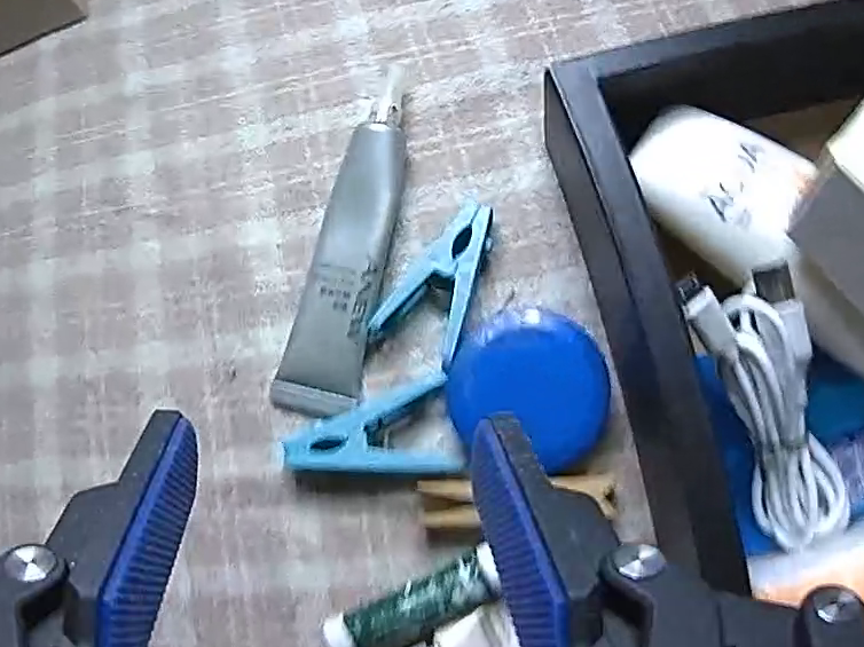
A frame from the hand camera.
Of the grey tube near (320, 368) and the white bottle near (721, 187), the lower depth value goes to the white bottle.
The blue round disc near (531, 362) and the white bottle near (721, 187) sit about 7.6 cm from each other.
In the real world, the longest dimension of the grey tube near (320, 368) is about 10.8 cm.
The blue round disc near (531, 362) is at a depth of 19.9 cm.
